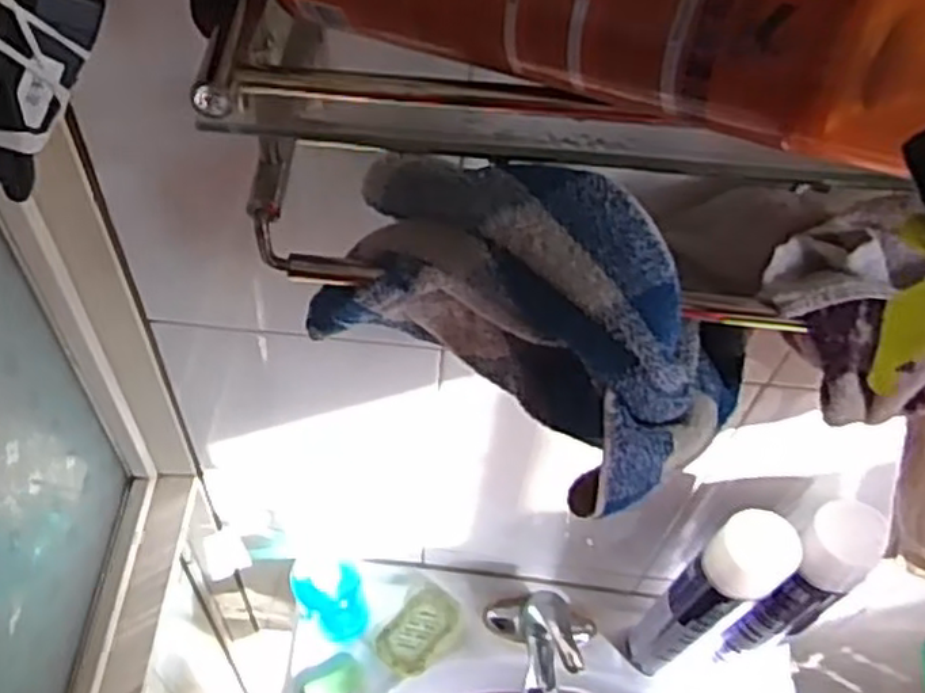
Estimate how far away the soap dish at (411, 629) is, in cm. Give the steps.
Edges: (453, 596), (387, 667)
Physical span ≈ 11.4 cm
Apparent span = √((453 - 387)² + (667 - 596)²) = 97 px
Focal length ≈ 910 px
Depth = focal length · physical span / apparent span = 910 · 11.4 / 97 = 106.9 cm
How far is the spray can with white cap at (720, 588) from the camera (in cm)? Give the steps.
Edges: (635, 668), (786, 519)
Physical span ≈ 20.6 cm
Apparent span = √((786 - 635)² + (668 - 519)²) = 212 px
Depth = focal length · physical span / apparent span = 910 · 20.6 / 212 = 88.4 cm
